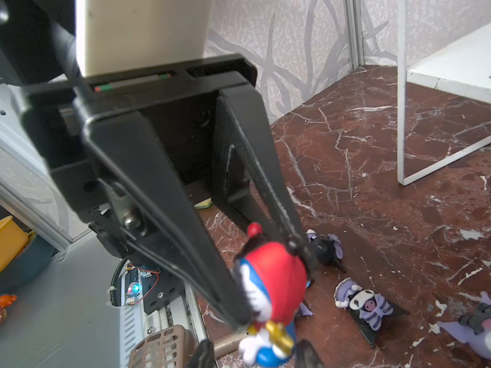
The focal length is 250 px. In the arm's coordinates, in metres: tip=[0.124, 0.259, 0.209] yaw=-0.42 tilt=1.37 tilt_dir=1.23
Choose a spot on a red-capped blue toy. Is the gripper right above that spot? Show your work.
Red-capped blue toy: pixel (268, 269)
Spot straight below the gripper: (248, 350)
Gap right in the picture ≈ 0.018 m
Gap up in the picture ≈ 0.011 m
Picture right, in the arm's axes = (cos(yaw), sin(yaw)) = (cos(-0.42), sin(-0.42)) = (0.913, -0.408)
Picture up, in the arm's axes = (-sin(yaw), cos(yaw)) = (0.408, 0.913)
Move = gap right * picture right + gap up * picture up = 0.018 * (0.913, -0.408) + 0.011 * (0.408, 0.913) = (0.021, 0.003) m
Goal = tip + move = (0.124, 0.259) + (0.021, 0.003) = (0.145, 0.262) m
Length of the move = sqrt(0.021^2 + 0.003^2) = 0.021 m
Lined up (within 0.02 m)? 0.021 >= 0.02, so no
